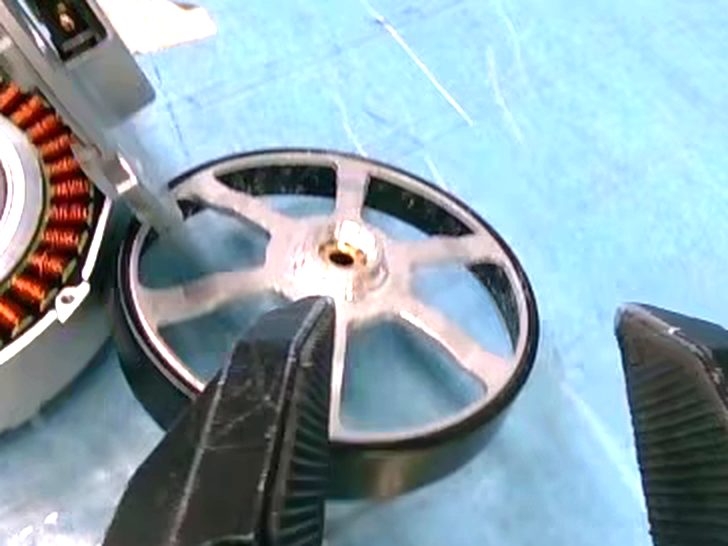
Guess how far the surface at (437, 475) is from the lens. Relative to the camera, the surface at (437, 475) sits at a depth of 0.149 m.
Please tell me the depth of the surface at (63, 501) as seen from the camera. Along the camera's viewing axis, the surface at (63, 501) is 0.158 m out.
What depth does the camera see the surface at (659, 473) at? In camera coordinates, the surface at (659, 473) has a depth of 0.083 m.
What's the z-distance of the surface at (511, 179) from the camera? The distance from the camera to the surface at (511, 179) is 0.210 m.
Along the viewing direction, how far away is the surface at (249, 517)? The surface at (249, 517) is at a depth of 0.061 m.
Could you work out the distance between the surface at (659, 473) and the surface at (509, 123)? The direct distance between the surface at (659, 473) and the surface at (509, 123) works out to 0.152 m.
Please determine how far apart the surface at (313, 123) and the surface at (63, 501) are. As the crow flies, the surface at (313, 123) to the surface at (63, 501) is 0.110 m.
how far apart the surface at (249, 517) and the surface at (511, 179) In the real scene, the surface at (249, 517) and the surface at (511, 179) are separated by 0.162 m, point to point.
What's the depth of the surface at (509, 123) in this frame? Measured from the camera, the surface at (509, 123) is 0.220 m away.
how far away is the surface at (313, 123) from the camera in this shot From the lens, the surface at (313, 123) is about 0.211 m away.
